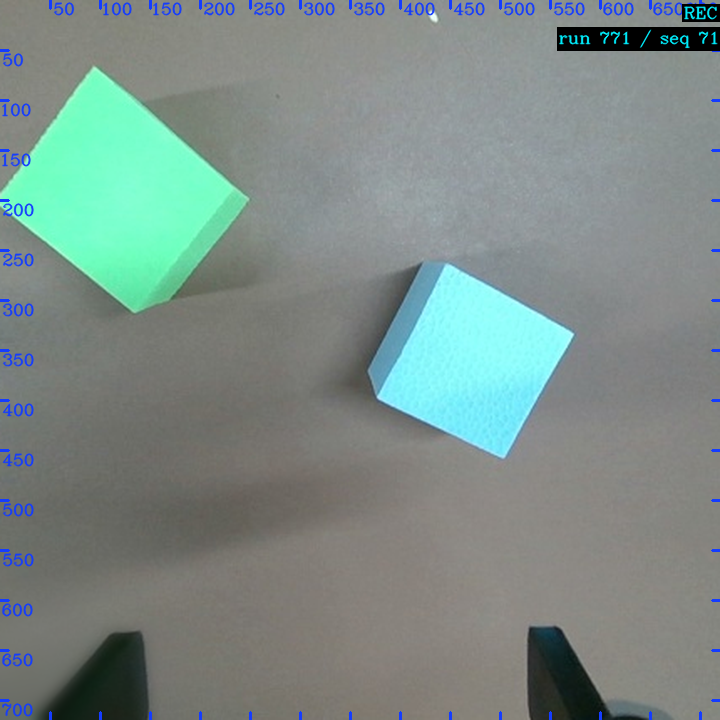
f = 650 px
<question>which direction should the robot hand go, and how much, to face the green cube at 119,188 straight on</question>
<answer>8.1 centimeters left and 12.8 centimeters up</answer>
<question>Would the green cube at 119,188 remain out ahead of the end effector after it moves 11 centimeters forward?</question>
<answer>no</answer>
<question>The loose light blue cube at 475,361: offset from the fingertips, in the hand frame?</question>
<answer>4.9 centimeters right, 6.6 centimeters up and 10.3 centimeters forward</answer>
